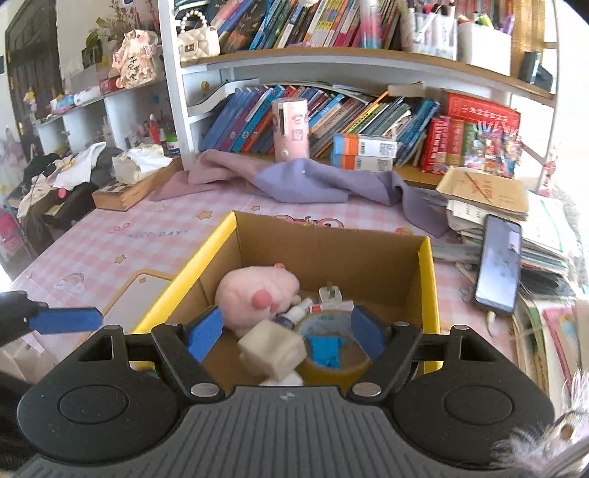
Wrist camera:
- range the small spray bottle seen at (x=294, y=312) to the beige sponge block seen at (x=272, y=348): 8 cm
- estimated depth of the small spray bottle seen at (x=294, y=312): 31 cm
- proximity winner pixel (x=388, y=157) vs the cardboard box seen at (x=429, y=289): the cardboard box seen at (x=429, y=289)
- depth at the white plug seen at (x=330, y=293): 33 cm
- the beige sponge block seen at (x=272, y=348) vs the tape roll seen at (x=331, y=330) nearer: the beige sponge block
- sensor-to-counter seen at (x=121, y=254) distance: 47 cm
